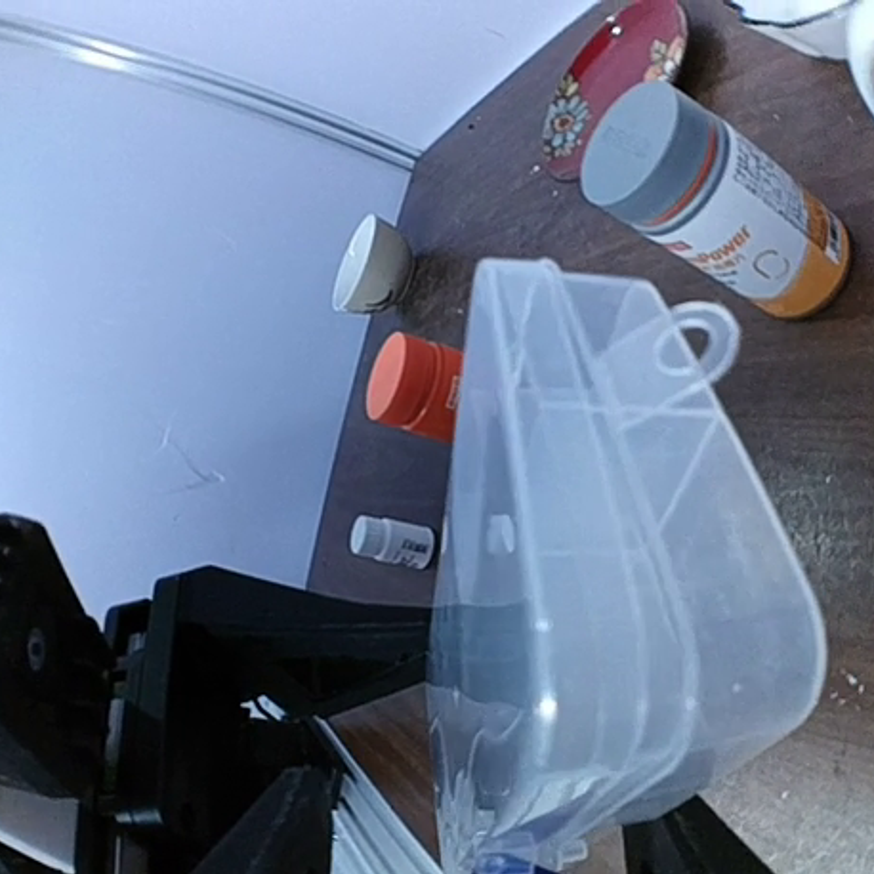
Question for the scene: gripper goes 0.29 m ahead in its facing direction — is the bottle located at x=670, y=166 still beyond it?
No

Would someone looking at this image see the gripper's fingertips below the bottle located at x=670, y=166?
Yes.

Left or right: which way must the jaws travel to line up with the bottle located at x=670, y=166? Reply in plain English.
Right!

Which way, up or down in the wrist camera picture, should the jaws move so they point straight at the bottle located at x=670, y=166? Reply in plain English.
Move the hand up.

